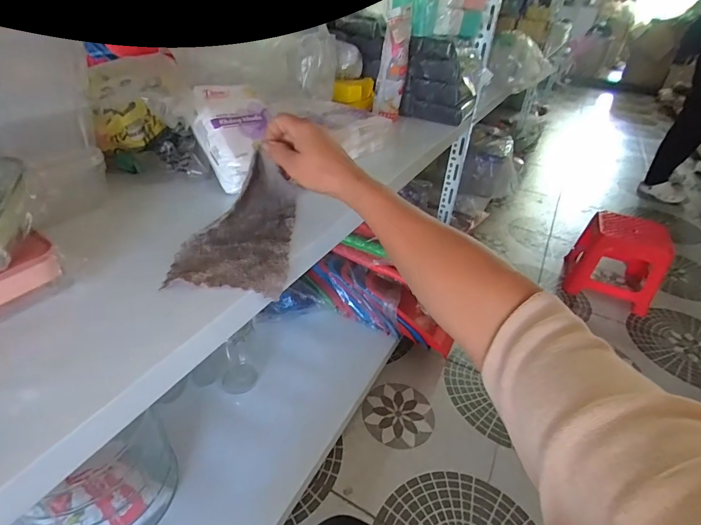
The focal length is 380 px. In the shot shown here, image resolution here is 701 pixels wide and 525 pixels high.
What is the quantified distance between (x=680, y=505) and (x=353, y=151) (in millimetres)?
598

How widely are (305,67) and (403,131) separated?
0.31 m

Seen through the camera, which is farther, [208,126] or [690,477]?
[208,126]

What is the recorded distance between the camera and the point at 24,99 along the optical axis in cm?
38.8

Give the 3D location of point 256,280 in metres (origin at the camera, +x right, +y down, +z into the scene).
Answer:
(-0.097, 0.018, 0.398)

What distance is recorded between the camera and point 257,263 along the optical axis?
417mm

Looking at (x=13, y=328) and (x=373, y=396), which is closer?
(x=13, y=328)

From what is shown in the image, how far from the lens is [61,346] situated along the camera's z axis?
1.232 ft

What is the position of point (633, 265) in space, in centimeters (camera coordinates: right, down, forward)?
(106.2, 1.2, 144.5)

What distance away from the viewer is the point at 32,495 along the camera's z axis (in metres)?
0.24

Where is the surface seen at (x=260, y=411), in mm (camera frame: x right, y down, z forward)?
(-220, 364, 939)

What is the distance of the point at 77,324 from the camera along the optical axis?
38.3cm

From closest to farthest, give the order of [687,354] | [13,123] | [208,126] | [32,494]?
1. [32,494]
2. [13,123]
3. [208,126]
4. [687,354]

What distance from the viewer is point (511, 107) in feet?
7.65

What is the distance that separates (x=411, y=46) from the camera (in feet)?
2.81

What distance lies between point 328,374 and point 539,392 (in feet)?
2.79

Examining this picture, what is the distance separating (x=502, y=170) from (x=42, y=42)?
6.176 feet

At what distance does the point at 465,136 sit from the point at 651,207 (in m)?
1.94

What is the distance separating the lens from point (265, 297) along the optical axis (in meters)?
0.40

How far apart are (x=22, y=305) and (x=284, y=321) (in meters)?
0.81

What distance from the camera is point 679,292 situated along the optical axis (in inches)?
61.08

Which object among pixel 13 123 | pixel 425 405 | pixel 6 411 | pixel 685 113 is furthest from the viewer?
pixel 685 113

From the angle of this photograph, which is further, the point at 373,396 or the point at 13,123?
the point at 373,396
